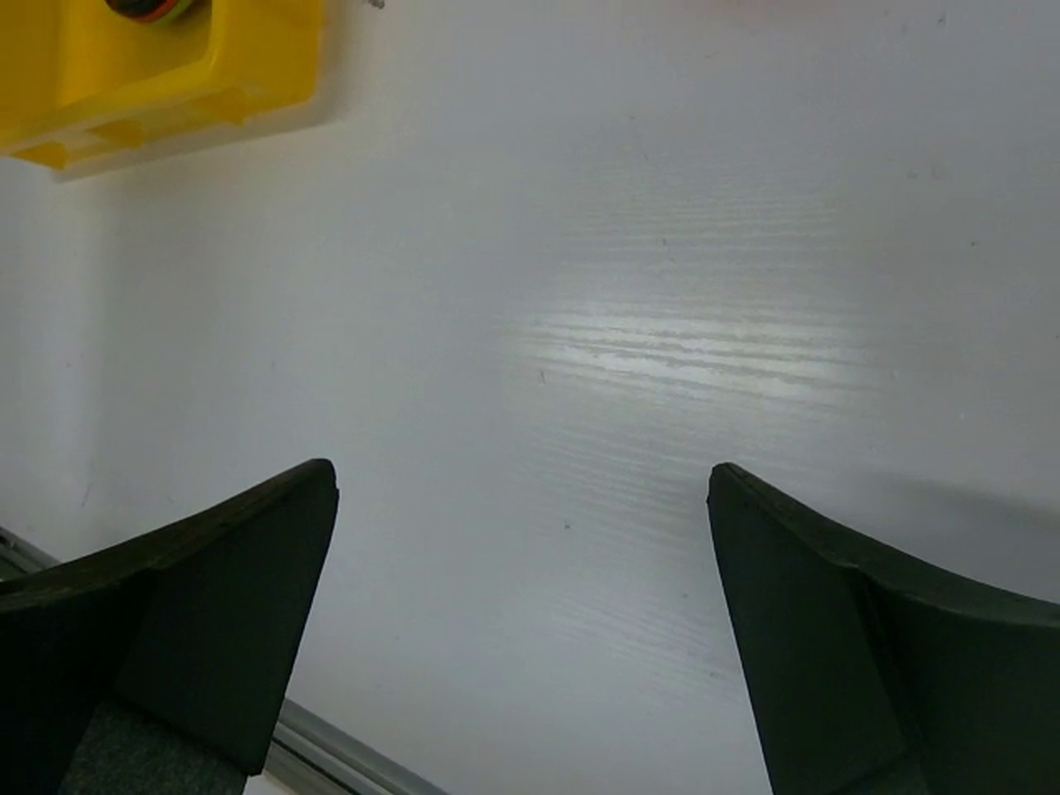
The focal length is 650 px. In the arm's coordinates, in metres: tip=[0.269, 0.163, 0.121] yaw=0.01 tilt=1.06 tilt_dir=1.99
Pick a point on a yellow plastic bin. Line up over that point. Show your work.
Yellow plastic bin: pixel (101, 108)
Spot straight below the gripper: (694, 461)
Gap right in the image ≈ -0.326 m
Gap up in the image ≈ 0.195 m
Image right, in the arm's axes = (cos(yaw), sin(yaw)) = (cos(0.01), sin(0.01)) = (1.000, 0.010)
Image up, in the arm's axes = (-sin(yaw), cos(yaw)) = (-0.010, 1.000)
Move = gap right · image right + gap up · image up = -0.326 · (1.000, 0.010) + 0.195 · (-0.010, 1.000) = (-0.328, 0.192) m
Target = tip + move = (0.269, 0.163) + (-0.328, 0.192) = (-0.059, 0.355) m
Length of the move = √((-0.328)² + 0.192²) = 0.380 m
Lined up to begin with (within 0.02 m)? 0.380 ≥ 0.02, so no
